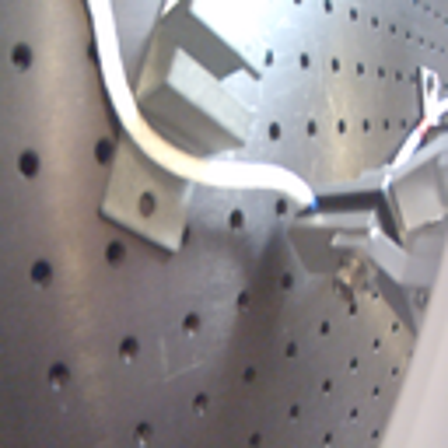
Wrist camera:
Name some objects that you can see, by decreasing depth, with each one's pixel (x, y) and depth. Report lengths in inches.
- white cable: [411, 145]; 8.3 in
- white cable: [204, 173]; 4.3 in
- gray metal bracket: [180, 92]; 3.4 in

